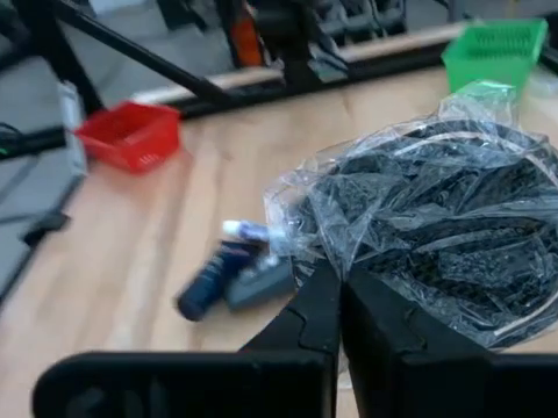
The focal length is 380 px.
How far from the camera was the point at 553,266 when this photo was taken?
9.9 centimetres

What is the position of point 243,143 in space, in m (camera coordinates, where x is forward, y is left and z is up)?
(0.571, 0.053, 0.099)

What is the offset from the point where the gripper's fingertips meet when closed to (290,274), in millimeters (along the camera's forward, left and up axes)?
(211, 7, -36)

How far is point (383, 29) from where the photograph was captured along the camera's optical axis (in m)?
2.07

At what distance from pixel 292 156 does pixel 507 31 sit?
15.34 inches

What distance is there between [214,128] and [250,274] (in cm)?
36.8

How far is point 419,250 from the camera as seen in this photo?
0.335ft

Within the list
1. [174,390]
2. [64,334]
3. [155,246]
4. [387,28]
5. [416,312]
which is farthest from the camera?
[387,28]

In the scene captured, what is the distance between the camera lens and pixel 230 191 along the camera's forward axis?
1.593ft

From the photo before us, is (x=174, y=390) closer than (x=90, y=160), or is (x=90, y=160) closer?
(x=174, y=390)

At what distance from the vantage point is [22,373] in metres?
0.34

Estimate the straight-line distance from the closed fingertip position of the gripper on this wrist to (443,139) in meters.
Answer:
0.05

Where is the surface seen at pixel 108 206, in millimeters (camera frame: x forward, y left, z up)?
(522, 230, 4)

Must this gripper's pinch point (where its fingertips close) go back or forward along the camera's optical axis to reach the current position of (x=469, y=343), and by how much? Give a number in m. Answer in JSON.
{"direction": "back", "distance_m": 0.050}

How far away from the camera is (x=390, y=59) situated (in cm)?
63.9

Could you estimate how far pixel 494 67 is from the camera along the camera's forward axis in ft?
1.59

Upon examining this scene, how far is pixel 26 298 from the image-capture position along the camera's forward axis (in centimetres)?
41.8

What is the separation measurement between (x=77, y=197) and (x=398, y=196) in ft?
1.84

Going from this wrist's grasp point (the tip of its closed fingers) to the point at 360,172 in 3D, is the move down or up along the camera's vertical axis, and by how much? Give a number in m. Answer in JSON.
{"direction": "up", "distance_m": 0.030}

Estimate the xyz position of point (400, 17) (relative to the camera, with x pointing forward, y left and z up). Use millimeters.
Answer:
(2055, -676, 1063)

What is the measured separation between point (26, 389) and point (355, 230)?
0.36 m

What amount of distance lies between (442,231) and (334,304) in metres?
0.05

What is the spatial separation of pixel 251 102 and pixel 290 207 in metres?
0.58

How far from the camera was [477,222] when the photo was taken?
0.10m

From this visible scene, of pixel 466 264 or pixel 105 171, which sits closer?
pixel 466 264

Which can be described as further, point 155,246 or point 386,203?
point 155,246

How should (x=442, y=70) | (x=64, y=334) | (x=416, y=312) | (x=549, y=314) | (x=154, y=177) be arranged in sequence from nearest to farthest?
(x=416, y=312) → (x=549, y=314) → (x=64, y=334) → (x=154, y=177) → (x=442, y=70)
